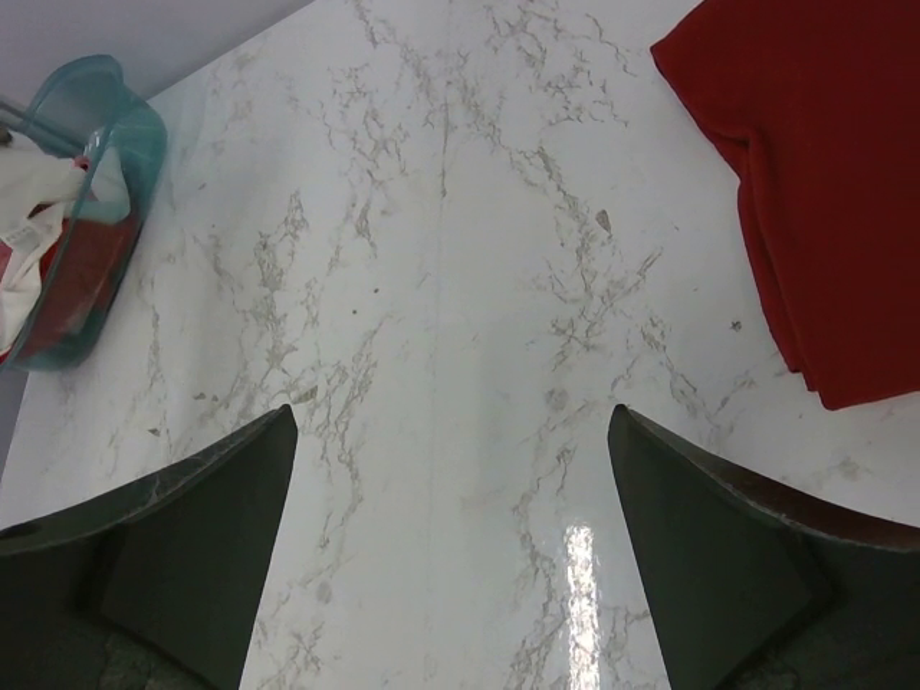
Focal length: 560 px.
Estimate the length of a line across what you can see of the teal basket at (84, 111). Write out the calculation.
Actual span: about 32.9 cm
Opposite edges: (82, 59), (86, 357)
Span in pixels = sqrt((86 - 82)^2 + (357 - 59)^2) = 298 px
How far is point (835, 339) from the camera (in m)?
0.216
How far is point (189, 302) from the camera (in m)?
0.522
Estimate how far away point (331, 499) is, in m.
0.370
